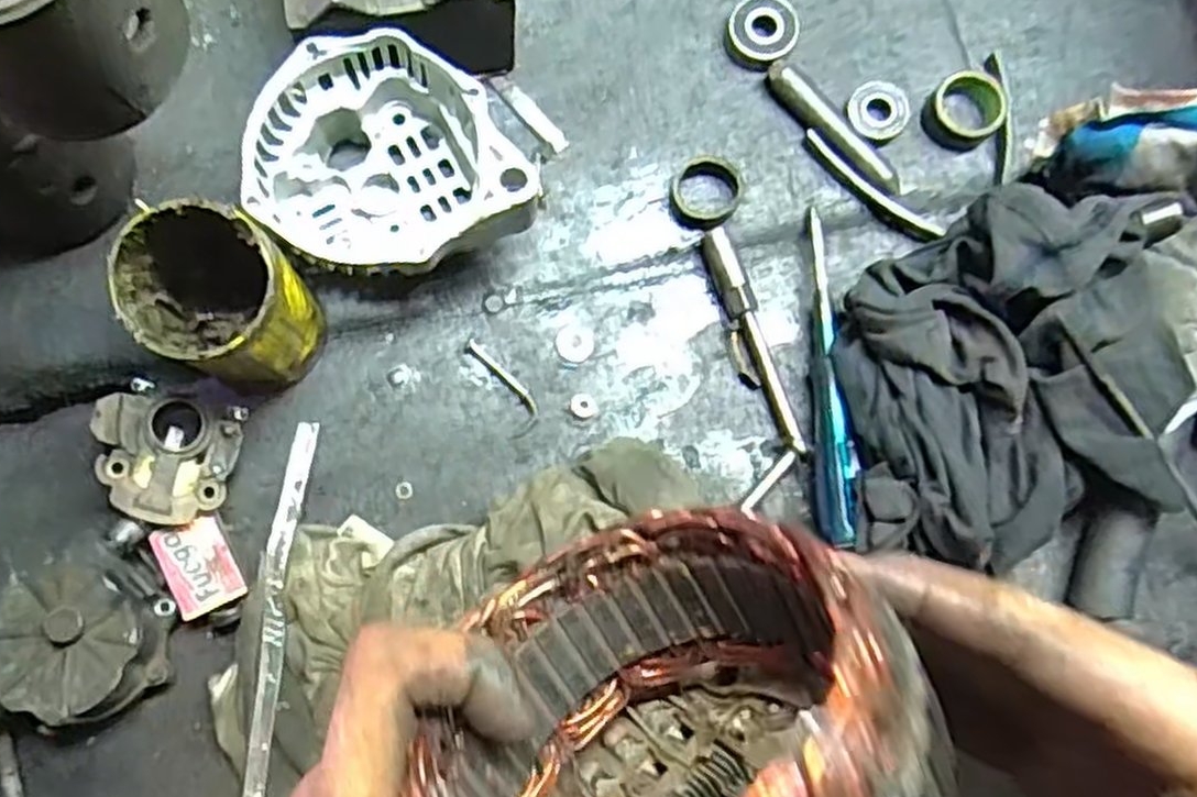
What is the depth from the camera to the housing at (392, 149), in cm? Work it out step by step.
Edge pixels: (241, 164), (539, 166)
True size across the line of sight: about 16.2 cm
Size in pixels = sqrt((539 - 241)^2 + (166 - 164)^2) = 298 px
Focal length: about 860 px
Distance = focal length * true size / size in pixels = 860 * 16.2 / 298 = 46.8 cm
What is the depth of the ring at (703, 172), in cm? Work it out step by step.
Edge pixels: (668, 191), (742, 191)
True size across the line of sight: about 4.2 cm
Size in pixels = 742 - 668 = 74 px
Distance = focal length * true size / size in pixels = 860 * 4.2 / 74 = 48.8 cm
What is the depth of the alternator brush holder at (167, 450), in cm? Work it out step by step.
Edge pixels: (89, 428), (243, 428)
True size across the line of sight: about 8.6 cm
Size in pixels = 243 - 89 = 154 px
Distance = focal length * true size / size in pixels = 860 * 8.6 / 154 = 48.0 cm
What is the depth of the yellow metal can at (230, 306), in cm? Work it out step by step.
Edge pixels: (109, 299), (319, 301)
True size across the line of sight: about 10.7 cm
Size in pixels = sqrt((319 - 109)^2 + (301 - 299)^2) = 210 px
Distance = focal length * true size / size in pixels = 860 * 10.7 / 210 = 43.8 cm
